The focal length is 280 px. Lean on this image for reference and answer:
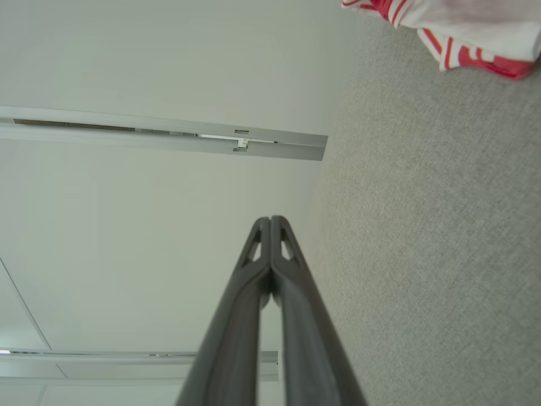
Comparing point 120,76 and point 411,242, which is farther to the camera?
point 120,76

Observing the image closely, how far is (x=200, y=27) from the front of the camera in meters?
0.576

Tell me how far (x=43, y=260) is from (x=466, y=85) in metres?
1.131

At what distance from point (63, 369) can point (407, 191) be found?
1.575m

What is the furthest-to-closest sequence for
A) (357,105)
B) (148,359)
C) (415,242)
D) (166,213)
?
(148,359) > (166,213) > (357,105) > (415,242)

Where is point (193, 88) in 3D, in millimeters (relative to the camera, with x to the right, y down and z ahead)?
(-180, -269, 643)

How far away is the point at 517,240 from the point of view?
0.440 ft

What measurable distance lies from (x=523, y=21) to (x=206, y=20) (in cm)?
59.7

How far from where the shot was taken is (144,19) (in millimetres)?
558

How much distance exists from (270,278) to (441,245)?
0.145 metres

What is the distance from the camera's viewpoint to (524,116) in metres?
0.133

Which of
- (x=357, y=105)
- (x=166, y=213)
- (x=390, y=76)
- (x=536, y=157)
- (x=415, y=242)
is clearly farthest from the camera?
(x=166, y=213)

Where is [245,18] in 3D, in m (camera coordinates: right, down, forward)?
(-0.051, -0.389, 0.574)

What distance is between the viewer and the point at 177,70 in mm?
619

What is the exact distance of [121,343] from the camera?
1134 mm

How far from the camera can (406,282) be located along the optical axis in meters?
0.209

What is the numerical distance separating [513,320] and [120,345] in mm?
1372

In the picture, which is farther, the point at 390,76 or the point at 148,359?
the point at 148,359

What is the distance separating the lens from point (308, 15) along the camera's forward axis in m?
0.582

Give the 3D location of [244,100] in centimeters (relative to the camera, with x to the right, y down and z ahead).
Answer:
(-6.3, -24.8, 66.9)

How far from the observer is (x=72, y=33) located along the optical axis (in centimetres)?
55.6

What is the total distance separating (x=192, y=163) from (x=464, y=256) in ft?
2.230

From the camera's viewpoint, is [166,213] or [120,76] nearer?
[120,76]
